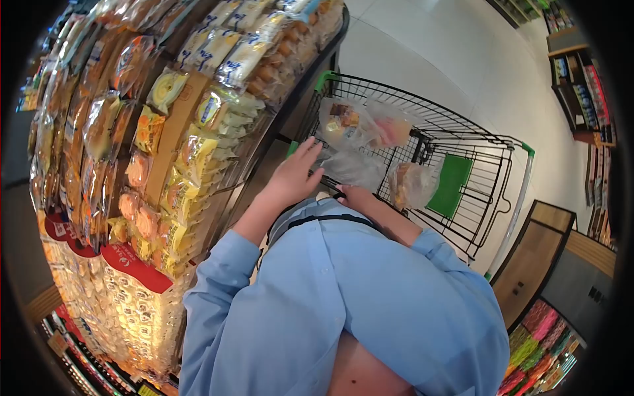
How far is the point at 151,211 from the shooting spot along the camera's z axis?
1.323 ft

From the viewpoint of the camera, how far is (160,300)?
1.505 feet

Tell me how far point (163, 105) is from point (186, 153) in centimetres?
14.2

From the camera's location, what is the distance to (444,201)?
2.369 ft

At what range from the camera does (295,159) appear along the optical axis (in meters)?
0.42

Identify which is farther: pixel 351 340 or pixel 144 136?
pixel 144 136

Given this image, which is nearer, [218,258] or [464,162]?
[218,258]

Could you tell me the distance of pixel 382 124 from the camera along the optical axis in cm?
77.4

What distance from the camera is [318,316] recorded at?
0.21 metres

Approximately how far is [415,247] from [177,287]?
2.380 feet

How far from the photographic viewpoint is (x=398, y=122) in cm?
75.3

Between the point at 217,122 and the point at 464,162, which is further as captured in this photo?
the point at 464,162

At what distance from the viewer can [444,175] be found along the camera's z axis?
2.407 feet

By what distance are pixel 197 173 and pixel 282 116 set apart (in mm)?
398

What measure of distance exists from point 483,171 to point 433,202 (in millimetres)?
262

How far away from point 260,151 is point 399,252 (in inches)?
22.71

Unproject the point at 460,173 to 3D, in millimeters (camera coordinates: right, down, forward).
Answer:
(597, -83, 670)

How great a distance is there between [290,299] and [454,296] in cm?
22.5

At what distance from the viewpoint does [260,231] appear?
0.38 m

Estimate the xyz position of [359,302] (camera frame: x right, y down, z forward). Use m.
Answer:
(0.056, 0.133, 0.220)

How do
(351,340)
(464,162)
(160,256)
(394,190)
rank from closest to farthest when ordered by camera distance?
(351,340), (160,256), (464,162), (394,190)

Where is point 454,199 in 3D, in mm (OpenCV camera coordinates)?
(568, 20, 687)

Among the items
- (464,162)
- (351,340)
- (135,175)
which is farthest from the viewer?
(464,162)
